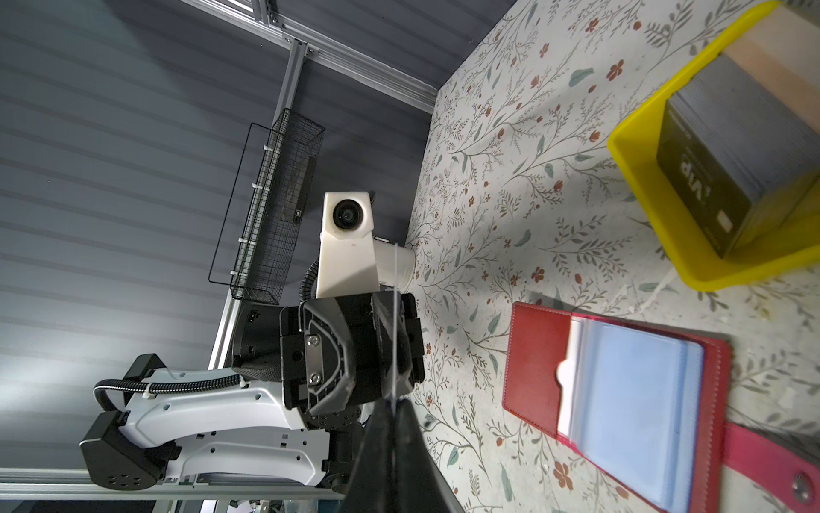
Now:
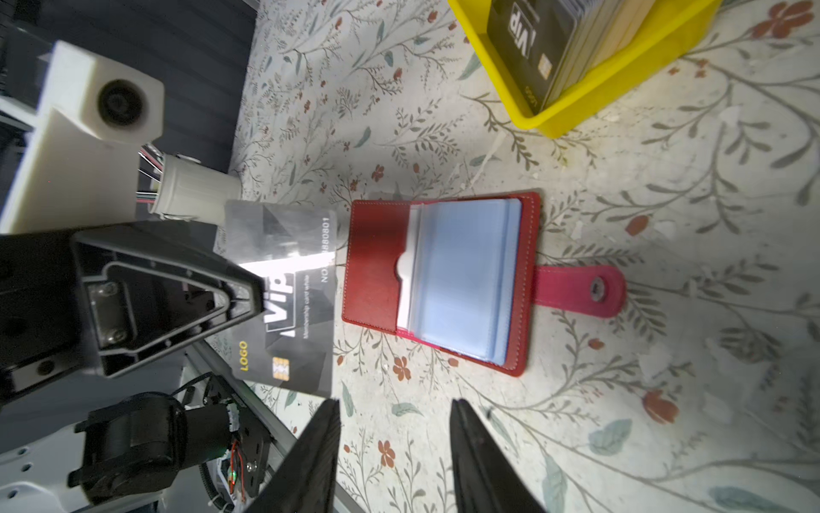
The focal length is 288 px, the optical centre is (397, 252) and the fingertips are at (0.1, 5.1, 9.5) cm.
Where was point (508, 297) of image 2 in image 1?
[688, 448]
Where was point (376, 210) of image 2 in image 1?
[536, 314]
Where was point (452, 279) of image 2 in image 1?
[620, 407]
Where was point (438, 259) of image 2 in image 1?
[603, 381]
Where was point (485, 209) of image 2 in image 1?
[656, 345]
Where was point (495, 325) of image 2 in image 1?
[672, 474]
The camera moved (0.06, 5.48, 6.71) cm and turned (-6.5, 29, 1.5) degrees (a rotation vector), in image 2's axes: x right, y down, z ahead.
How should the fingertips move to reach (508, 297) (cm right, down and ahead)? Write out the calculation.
In image 1: (688, 448)
Lens distortion: small, but non-square pixels can throw off triangulation
Depth ~ 17.4 cm
Right of the camera = (x - centre x) * depth / focal length = (508 - 397) * 17.4 / 288 = 6.7 cm
Down from the camera = (y - centre y) * depth / focal length = (297 - 252) * 17.4 / 288 = 2.7 cm
From the fingertips = (right, down, depth) - fingertips = (6.7, 2.7, 17.4) - (0.1, 5.1, 9.5) = (6.6, -2.4, 7.9) cm
Would the fingertips close on that exact spot? no
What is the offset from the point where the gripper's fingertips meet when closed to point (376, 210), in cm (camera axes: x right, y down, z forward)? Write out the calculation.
In image 1: (536, 314)
Lens distortion: small, but non-square pixels can throw off triangulation
Depth ~ 24.8 cm
Right of the camera ~ -1.9 cm
Down from the camera ~ -3.3 cm
From the fingertips = (right, down, depth) - fingertips = (-1.9, -3.3, 24.8) - (0.1, 5.1, 9.5) = (-2.0, -8.4, 15.3) cm
Would the fingertips close on that exact spot? no
